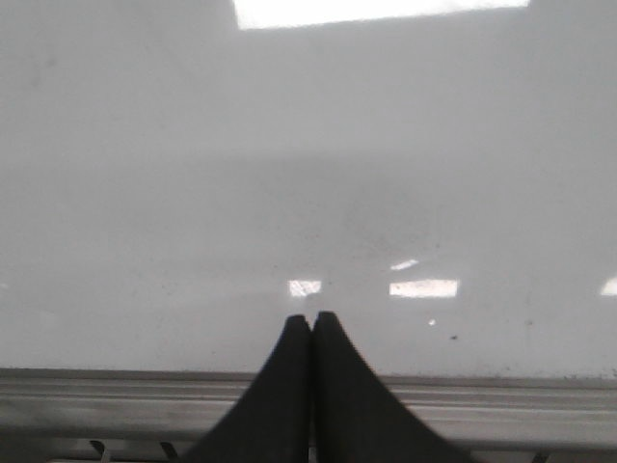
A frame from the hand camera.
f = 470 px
fingertips to the rail located at (500, 400), forward component along the gripper's axis only, in cm?

1.8

The rail located at (500, 400): lateral and vertical shift needed to align the TCP, in cm? Use signs: + is left and down.

(-5.8, 3.2)

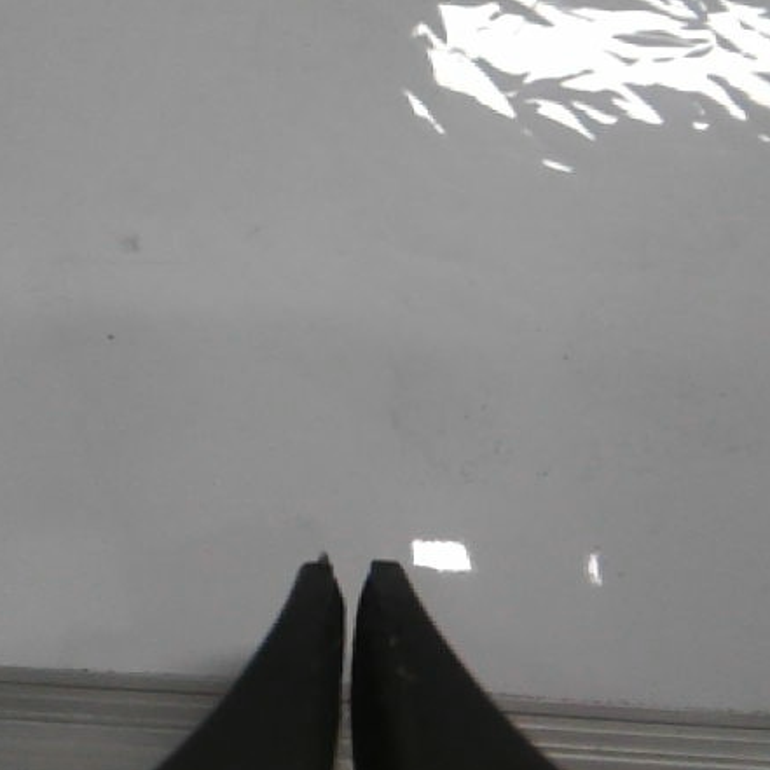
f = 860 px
fingertips to the whiteboard located at (318, 309), forward component along the gripper's axis only, in cm?

6.3

The whiteboard located at (318, 309): lateral and vertical shift needed to align the TCP, in cm? Positive means left and down.

(0.5, -2.6)

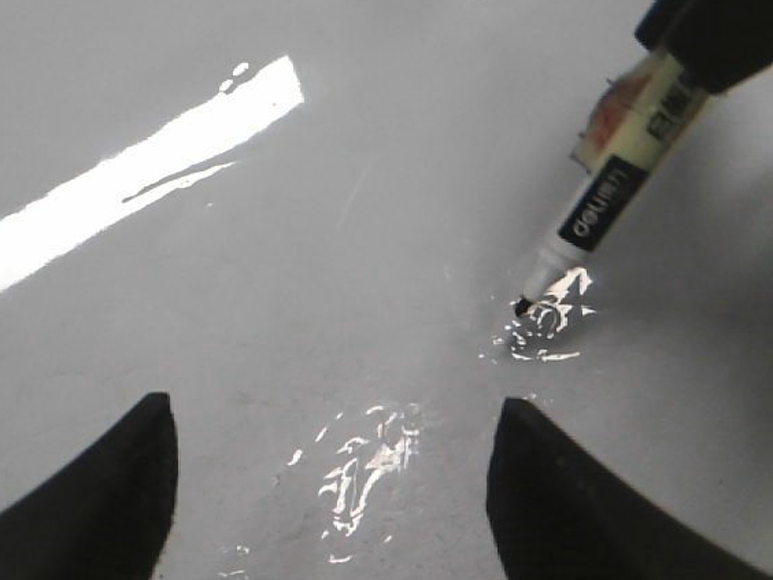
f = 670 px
fingertips to the pen located at (602, 202), forward component along the gripper's axis only, in cm?

9.0

The pen located at (602, 202): lateral and vertical shift needed to align the TCP, in cm? Positive means left and down.

(-7.9, -1.6)

